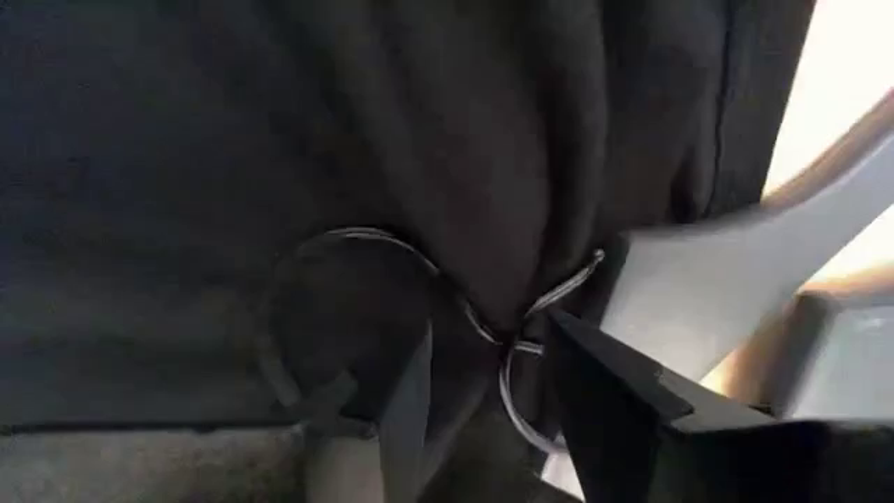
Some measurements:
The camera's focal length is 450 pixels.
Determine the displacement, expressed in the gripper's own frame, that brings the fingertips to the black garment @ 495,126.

Right 0.1 in, up 1.8 in, forward 1.5 in

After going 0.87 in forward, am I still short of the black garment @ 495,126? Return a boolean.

True

